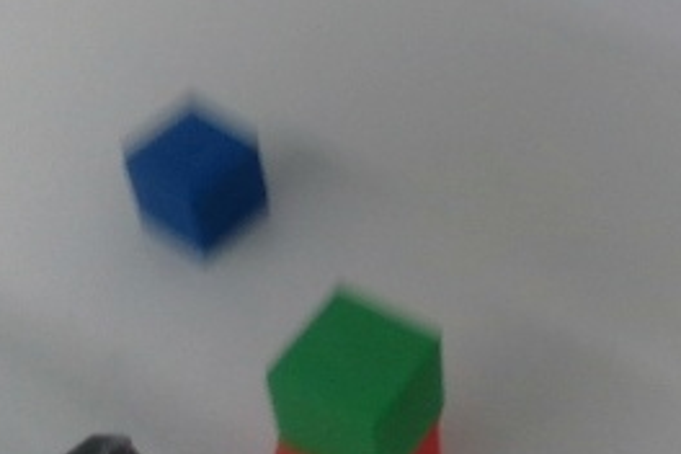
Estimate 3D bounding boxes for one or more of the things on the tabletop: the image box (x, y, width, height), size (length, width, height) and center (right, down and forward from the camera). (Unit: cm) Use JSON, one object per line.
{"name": "blue cube", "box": [126, 103, 142, 155], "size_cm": [5.5, 5.3, 5.6], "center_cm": [-7.4, -1.6, 63.0]}

